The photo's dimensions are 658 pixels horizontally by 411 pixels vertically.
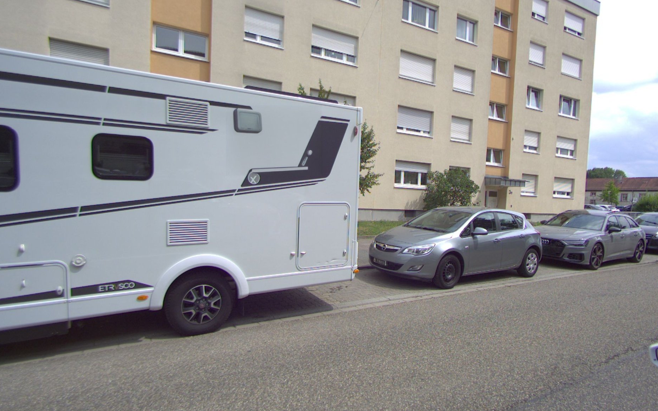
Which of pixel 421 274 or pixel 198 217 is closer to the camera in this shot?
pixel 198 217

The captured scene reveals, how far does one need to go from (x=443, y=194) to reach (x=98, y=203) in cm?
1586

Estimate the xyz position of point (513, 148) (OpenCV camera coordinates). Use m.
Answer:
(11.89, -3.53, 22.51)

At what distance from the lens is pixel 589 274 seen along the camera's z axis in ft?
26.0

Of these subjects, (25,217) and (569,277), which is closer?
(25,217)

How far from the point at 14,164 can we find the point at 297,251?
2.90 metres

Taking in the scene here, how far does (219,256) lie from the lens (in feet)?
13.1

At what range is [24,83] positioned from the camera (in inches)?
118

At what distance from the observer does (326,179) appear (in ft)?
15.2

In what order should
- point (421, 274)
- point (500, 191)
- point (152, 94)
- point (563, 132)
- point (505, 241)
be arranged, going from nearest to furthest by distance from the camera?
point (152, 94)
point (421, 274)
point (505, 241)
point (500, 191)
point (563, 132)

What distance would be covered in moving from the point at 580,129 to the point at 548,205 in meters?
6.30

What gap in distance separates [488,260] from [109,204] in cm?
674

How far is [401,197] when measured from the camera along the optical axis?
61.1 ft

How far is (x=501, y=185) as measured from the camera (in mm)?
22481

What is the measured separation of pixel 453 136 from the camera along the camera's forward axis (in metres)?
20.3

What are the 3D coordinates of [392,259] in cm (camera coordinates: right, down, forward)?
(119, 97, 648)

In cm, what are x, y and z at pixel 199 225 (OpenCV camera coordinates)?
(-144, 21, 386)

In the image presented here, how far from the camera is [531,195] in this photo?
23.6 metres

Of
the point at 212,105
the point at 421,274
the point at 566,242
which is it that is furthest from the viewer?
the point at 566,242

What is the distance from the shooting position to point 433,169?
61.9 ft

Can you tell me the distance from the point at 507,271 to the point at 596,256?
3405 millimetres

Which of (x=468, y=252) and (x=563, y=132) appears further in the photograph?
(x=563, y=132)

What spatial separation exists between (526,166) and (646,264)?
1481 centimetres
